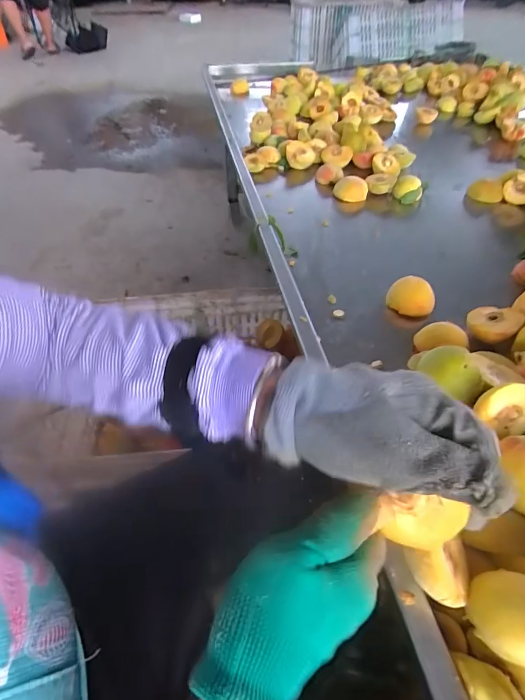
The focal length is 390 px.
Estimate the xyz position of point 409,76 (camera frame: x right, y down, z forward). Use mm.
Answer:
(523, -975, 1390)

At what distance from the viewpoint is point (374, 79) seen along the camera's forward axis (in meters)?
1.405

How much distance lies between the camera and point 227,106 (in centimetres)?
126.0

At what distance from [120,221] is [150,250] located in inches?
6.71

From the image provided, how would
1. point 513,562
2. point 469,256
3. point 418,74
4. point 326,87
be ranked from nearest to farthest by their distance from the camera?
point 513,562 < point 469,256 < point 326,87 < point 418,74

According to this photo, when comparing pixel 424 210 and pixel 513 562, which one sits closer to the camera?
pixel 513 562

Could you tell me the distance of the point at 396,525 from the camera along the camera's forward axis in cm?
23.4

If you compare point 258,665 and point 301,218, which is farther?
point 301,218

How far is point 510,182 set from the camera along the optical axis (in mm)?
776

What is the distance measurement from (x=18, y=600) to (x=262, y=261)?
127.7 cm

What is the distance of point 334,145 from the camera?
90.2 cm

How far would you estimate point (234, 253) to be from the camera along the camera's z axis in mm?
1521

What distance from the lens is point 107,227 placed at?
1718mm

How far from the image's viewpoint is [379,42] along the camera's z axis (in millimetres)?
1736

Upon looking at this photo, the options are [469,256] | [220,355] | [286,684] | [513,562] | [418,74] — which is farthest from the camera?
[418,74]

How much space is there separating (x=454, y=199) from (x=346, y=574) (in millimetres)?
844

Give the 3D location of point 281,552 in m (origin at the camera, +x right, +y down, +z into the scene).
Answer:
(0.009, 0.100, 0.192)

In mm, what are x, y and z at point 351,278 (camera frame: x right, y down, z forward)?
(144, -116, 633)

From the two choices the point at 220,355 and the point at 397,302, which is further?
the point at 397,302

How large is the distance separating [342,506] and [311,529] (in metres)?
0.021

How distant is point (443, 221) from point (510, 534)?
2.031ft

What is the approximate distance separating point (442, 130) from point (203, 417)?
1.236m

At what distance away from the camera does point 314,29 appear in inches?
69.02
